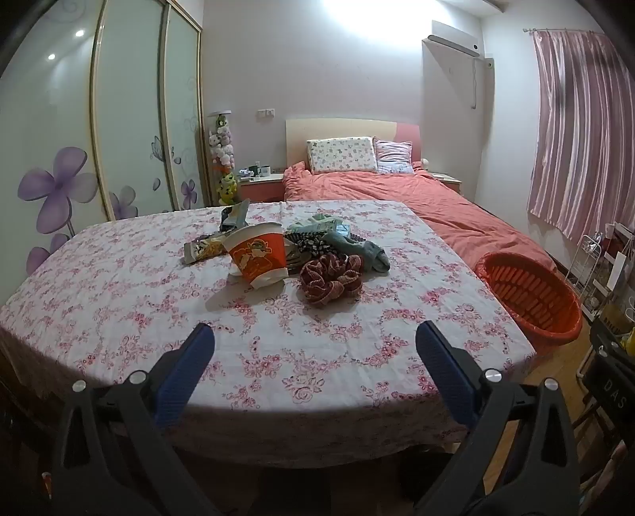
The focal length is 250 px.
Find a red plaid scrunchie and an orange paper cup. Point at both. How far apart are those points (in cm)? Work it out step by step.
Red plaid scrunchie: at (329, 276), depth ≈ 34.0 cm
Orange paper cup: at (256, 248), depth ≈ 32.8 cm
Gap across the image ≈ 10.7 cm
Depth gap = 34.0 − 32.8 = 1.2 cm
Straight-line distance = √(gap across the image² + depth gap²) = √(10.7² + 1.2²) = 10.8 cm
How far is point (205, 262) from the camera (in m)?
0.407
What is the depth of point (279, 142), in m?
2.276
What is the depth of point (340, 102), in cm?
213.3
